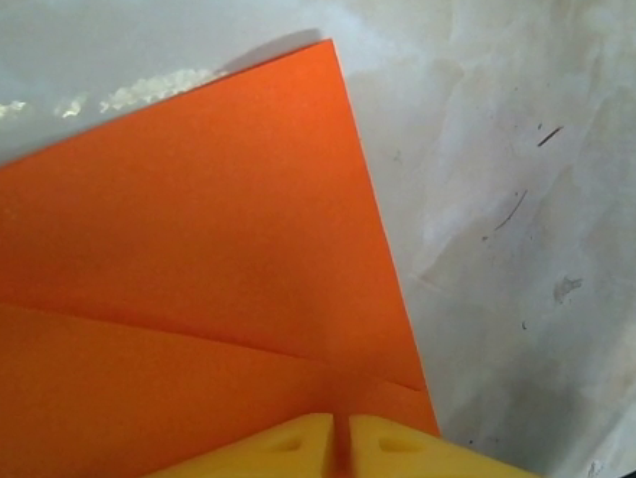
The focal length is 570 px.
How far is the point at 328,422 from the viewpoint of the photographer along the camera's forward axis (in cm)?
8.6

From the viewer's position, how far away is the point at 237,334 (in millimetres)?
79

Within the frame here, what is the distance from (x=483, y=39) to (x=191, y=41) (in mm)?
60

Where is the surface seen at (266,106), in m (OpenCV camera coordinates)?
(-0.007, -0.018, 0.076)

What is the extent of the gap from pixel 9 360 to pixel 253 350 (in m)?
0.031

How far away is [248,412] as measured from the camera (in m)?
0.082

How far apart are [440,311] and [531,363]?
42 millimetres

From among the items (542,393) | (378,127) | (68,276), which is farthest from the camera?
(542,393)

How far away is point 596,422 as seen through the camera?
168mm

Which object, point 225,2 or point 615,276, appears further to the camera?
point 615,276

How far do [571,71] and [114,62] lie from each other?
10.4 cm

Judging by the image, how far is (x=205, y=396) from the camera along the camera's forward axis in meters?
0.077

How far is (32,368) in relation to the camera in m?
0.063

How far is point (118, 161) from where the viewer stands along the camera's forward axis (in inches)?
2.56

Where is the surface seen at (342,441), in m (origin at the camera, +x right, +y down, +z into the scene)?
(0.004, 0.033, 0.093)

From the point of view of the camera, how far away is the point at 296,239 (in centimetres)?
8.2

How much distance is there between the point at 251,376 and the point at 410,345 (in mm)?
34

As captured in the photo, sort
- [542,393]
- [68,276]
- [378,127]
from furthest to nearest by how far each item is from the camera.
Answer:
[542,393]
[378,127]
[68,276]

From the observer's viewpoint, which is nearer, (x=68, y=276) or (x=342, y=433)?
(x=68, y=276)

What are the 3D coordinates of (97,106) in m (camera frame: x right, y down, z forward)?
(-0.024, -0.015, 0.063)

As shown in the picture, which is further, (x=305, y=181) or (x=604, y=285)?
(x=604, y=285)

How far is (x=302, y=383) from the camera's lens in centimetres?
8.7
